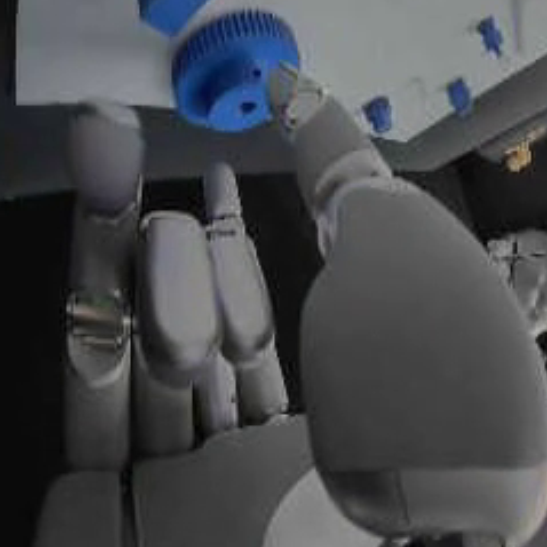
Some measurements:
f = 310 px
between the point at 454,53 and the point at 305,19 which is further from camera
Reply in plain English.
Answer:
Of the two, the point at 454,53 and the point at 305,19, the farther is the point at 454,53.
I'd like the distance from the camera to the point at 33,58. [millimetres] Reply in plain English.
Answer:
The z-distance from the camera to the point at 33,58 is 80 millimetres.
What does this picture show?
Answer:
A grey robotic hand reaches toward a blue toothed gear on a pale surface, with a few other small blue parts nearby.
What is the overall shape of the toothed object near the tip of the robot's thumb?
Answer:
Round, like a wheel
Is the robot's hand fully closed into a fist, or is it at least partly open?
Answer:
At least partly open
